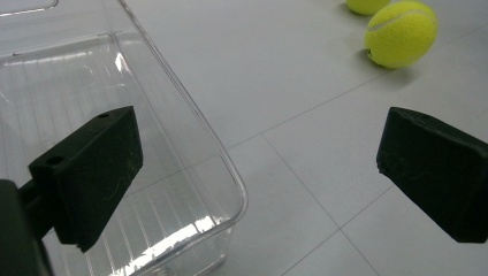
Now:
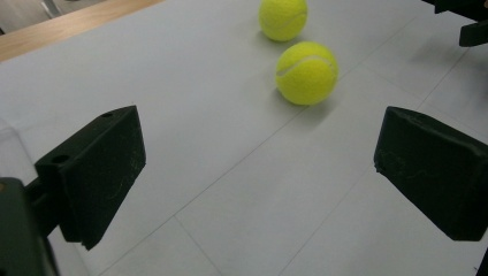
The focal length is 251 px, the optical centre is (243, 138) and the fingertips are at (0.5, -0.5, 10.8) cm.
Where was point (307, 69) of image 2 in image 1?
[409, 22]
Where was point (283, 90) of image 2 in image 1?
[374, 46]
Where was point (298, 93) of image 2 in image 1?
[392, 49]
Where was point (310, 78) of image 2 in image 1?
[410, 32]
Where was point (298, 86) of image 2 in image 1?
[395, 40]
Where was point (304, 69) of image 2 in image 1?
[406, 22]
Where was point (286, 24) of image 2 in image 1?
out of view
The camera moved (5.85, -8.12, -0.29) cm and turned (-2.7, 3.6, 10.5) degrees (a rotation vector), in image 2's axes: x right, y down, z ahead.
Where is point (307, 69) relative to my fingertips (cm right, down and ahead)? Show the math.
In image 1: (409, 22)
Lens distortion: small
Without the rotation = (409, 22) rotated by (2.7, -3.6, -10.5) degrees = (367, -15)
Disparity in y = -15 - 69 = -84 px
Pixels from centre = -15 - 138 = -153 px
Depth = (focal length * move down - pixels from centre * move ahead) / disparity = (251 * (-8.12) - (-153) * (-0.29)) / (-84) = (-2038.12 - 44.37) / (-84) = -2082.49 / (-84) = 24.8 cm
Right of the camera = (x - centre x) * depth / focal length = (307 - 243) * 24.8 / 251 = 6.3 cm
Down from the camera = (y - centre y) * depth / focal length = (69 - 138) * 24.8 / 251 = -6.8 cm
Offset = (right, down, depth) - fingertips = (6.3, -6.8, 24.8) - (0.5, -0.5, 10.8) = (5.8, -6.3, 14.0) cm
Between the fingers? no
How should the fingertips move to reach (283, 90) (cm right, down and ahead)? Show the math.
In image 1: (374, 46)
Lens distortion: small
Without the rotation = (374, 46) rotated by (2.7, -3.6, -10.5) degrees = (337, 14)
Disparity in y = 14 - 90 = -76 px
Pixels from centre = 14 - 138 = -124 px
Depth = (focal length * move down - pixels from centre * move ahead) / disparity = (251 * (-8.12) - (-124) * (-0.29)) / (-76) = (-2038.12 - 35.96) / (-76) = -2074.08 / (-76) = 27.3 cm
Right of the camera = (x - centre x) * depth / focal length = (283 - 243) * 27.3 / 251 = 4.4 cm
Down from the camera = (y - centre y) * depth / focal length = (90 - 138) * 27.3 / 251 = -5.2 cm
Offset = (right, down, depth) - fingertips = (4.4, -5.2, 27.3) - (0.5, -0.5, 10.8) = (3.9, -4.7, 16.5) cm
Between the fingers? no
